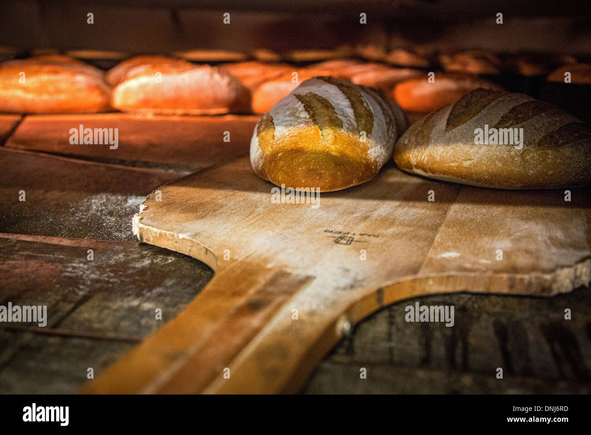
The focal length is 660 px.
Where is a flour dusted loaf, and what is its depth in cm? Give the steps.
Location: (326, 135)
Opposite edges: (250, 154), (405, 116)
Size in the image = √((405 - 250)² + (154 - 116)²) = 160 px
Real size ≈ 16.0 cm
Depth = focal length × real size / size in the image = 660 × 16.0 / 160 = 66.0 cm
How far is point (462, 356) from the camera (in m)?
0.45
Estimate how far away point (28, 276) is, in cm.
51.9
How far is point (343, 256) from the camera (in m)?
0.51
